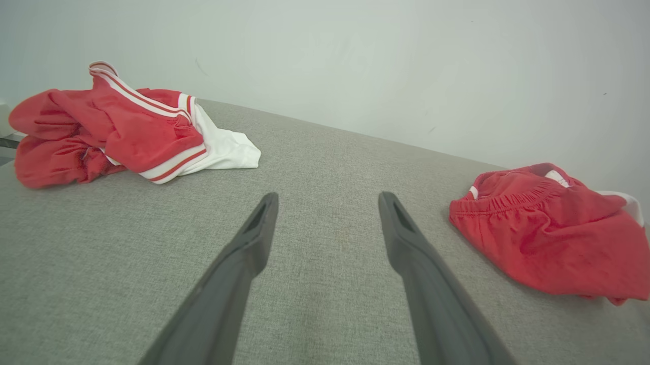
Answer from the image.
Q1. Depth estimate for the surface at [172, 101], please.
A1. 29.1 cm

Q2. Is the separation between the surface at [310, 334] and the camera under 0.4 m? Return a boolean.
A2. true

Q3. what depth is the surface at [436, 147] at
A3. 66.3 cm

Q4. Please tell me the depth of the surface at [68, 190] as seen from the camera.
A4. 21.4 cm

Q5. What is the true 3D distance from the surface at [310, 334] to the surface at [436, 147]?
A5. 62.4 cm

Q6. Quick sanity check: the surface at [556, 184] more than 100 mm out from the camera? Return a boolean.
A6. true

